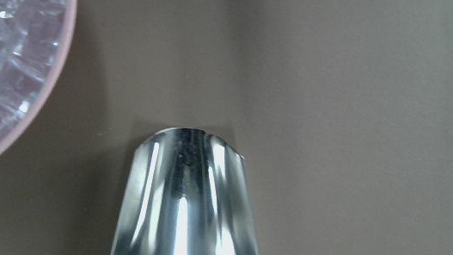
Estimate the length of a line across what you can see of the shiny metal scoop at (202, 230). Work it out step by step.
Physical size ≈ 9.3 cm
Opposite edges: (116, 230), (254, 230)
Size in pixels = 254 - 116 = 138 px
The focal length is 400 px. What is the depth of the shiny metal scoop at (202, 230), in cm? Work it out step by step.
Depth = focal length · physical size / size in pixels = 400 · 9.3 / 138 = 27.0 cm
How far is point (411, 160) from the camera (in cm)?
29.2
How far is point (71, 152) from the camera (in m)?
0.28
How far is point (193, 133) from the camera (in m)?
0.28
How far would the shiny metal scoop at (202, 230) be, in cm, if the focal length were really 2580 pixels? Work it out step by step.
Depth = focal length · physical size / size in pixels = 2580 · 9.3 / 138 = 173.9 cm
